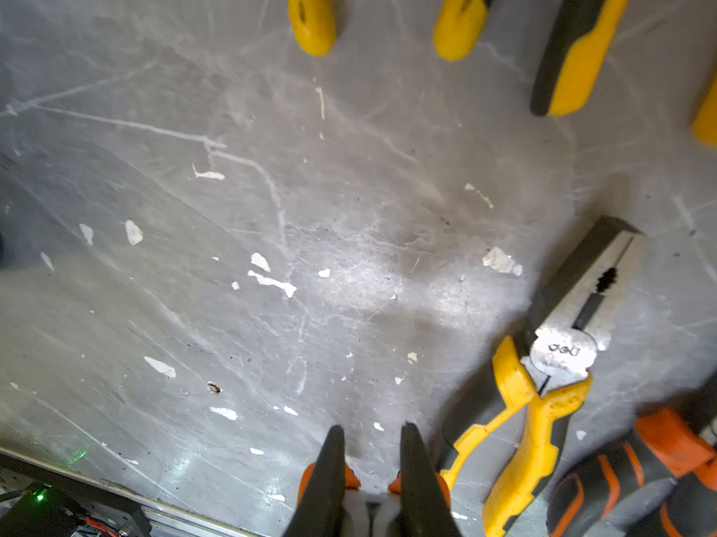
point (606, 107) depth estimate (cm) = 8.5
point (621, 86) depth estimate (cm) = 8.2
point (632, 191) depth estimate (cm) = 9.3
point (47, 151) depth estimate (cm) = 14.0
point (522, 489) depth estimate (cm) = 14.4
